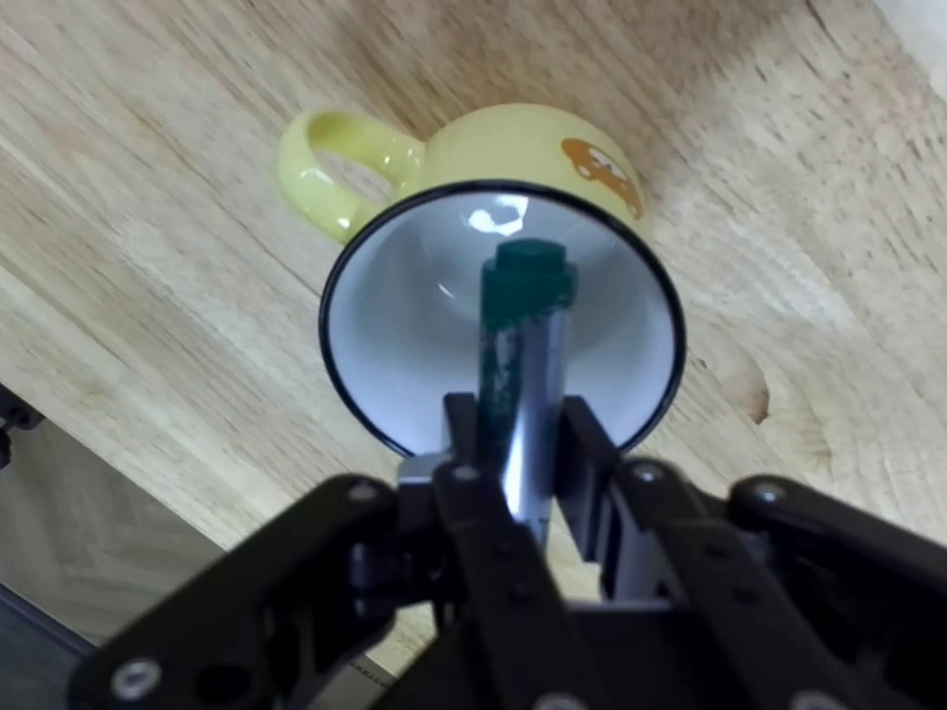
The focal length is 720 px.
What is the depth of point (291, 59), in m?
0.244
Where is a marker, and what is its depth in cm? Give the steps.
Position in the image: (532, 344)
Edges: (479, 385), (562, 395)
Span in the image = sqrt((562 - 479)^2 + (395 - 385)^2) = 84 px
True span: about 1.7 cm
Depth = focal length * true span / span in the image = 720 * 1.7 / 84 = 14.6 cm
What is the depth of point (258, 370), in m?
0.328
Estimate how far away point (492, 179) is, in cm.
16.4
